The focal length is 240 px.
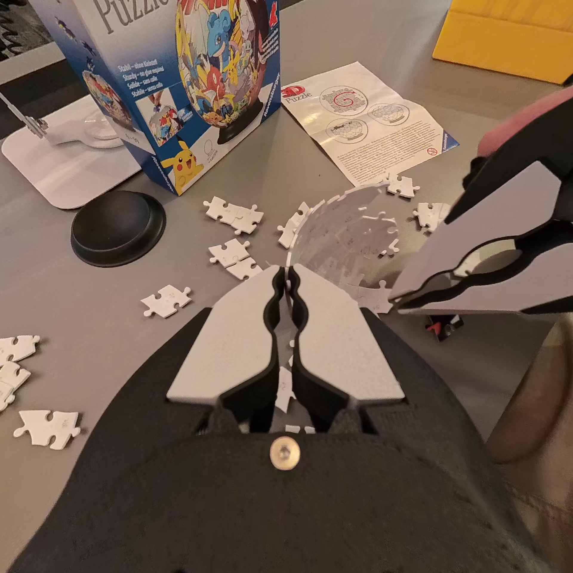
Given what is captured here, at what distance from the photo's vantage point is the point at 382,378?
0.068 m

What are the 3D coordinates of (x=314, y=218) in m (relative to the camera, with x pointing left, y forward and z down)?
(-0.018, 0.149, -0.043)

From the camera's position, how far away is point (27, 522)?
153 millimetres

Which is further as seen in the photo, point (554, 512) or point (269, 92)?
point (269, 92)

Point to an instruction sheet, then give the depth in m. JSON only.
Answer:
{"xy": [372, 124], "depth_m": 0.301}

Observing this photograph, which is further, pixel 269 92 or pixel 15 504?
pixel 269 92

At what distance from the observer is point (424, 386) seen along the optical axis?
0.066 meters

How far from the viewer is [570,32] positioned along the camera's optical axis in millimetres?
290

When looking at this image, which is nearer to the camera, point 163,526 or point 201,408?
point 163,526

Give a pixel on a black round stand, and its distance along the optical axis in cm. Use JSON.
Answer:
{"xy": [118, 229], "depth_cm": 22.8}

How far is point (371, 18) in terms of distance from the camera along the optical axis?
41.6 centimetres

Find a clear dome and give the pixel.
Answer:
(103, 126)

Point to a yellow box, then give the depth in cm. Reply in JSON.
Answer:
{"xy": [508, 37], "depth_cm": 31.3}

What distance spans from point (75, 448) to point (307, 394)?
7.91 inches

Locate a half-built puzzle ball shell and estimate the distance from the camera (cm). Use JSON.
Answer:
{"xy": [341, 235], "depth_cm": 18.5}

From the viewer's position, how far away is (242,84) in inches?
9.85

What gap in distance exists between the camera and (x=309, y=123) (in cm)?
30.6

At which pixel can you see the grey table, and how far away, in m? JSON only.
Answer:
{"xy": [279, 161], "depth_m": 0.281}

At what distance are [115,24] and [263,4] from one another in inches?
5.92

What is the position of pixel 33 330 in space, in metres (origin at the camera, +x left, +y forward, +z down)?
(0.213, 0.203, 0.037)

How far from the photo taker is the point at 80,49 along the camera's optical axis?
0.508 ft

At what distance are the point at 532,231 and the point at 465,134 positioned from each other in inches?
10.52

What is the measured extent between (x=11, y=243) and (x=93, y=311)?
0.407 ft
